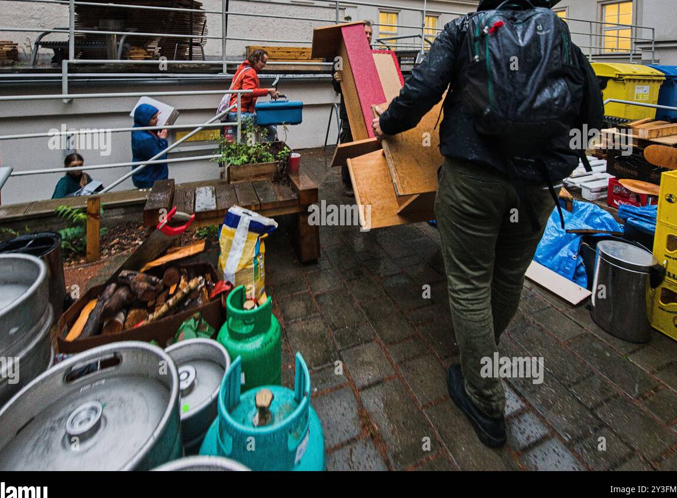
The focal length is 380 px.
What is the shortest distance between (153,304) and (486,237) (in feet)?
6.41

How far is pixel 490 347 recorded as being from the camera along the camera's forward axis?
1839 millimetres

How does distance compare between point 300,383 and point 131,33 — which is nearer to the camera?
point 300,383

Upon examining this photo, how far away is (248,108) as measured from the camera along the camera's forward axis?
527cm

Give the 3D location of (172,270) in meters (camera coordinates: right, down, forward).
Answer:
(-1.11, 0.14, 2.51)

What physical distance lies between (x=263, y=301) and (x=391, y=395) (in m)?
0.89

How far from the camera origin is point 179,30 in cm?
789

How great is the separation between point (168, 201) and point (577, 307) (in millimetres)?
3367

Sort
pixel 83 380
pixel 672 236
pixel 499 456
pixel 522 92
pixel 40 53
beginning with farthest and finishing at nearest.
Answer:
pixel 40 53 → pixel 672 236 → pixel 499 456 → pixel 522 92 → pixel 83 380

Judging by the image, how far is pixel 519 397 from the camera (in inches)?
84.2

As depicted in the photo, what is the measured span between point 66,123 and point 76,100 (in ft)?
1.34

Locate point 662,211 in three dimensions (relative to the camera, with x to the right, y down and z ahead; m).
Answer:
(2.28, -0.26, 2.64)

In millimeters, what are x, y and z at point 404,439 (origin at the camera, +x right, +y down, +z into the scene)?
(324, 940, 1877)

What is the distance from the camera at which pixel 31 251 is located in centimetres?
227

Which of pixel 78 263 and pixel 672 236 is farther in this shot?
pixel 78 263

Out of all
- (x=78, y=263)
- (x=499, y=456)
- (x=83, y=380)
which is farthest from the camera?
(x=78, y=263)

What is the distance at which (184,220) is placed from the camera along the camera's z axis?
2.90 meters

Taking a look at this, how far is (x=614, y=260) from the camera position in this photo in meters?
2.68

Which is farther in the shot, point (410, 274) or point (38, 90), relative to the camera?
point (38, 90)

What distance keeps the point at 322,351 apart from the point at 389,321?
58cm

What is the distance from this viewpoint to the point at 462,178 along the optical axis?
1.72 metres

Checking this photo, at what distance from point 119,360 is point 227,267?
1287 millimetres
